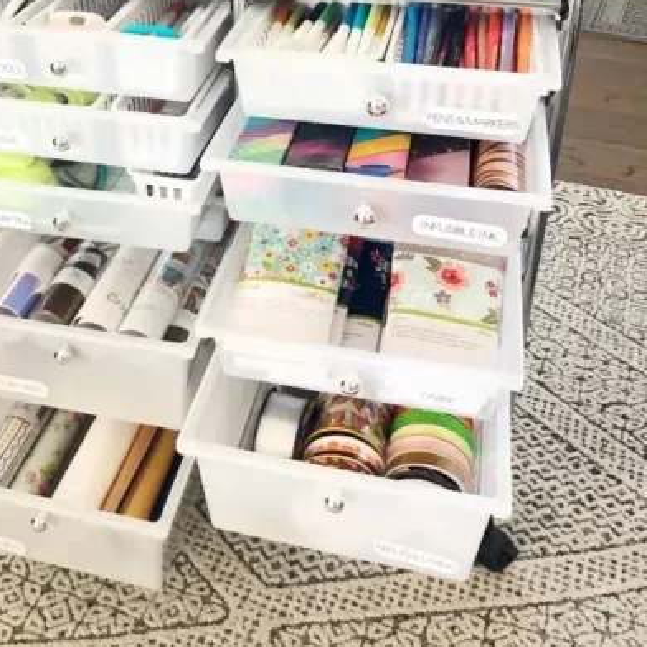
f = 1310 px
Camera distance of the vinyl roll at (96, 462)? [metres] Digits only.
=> 1.41
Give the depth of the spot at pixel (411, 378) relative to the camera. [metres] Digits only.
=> 1.24
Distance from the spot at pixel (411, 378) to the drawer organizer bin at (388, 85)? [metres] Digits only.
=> 0.29
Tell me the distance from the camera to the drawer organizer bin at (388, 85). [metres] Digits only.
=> 1.17
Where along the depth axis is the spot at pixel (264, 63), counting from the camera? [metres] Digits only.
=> 1.19
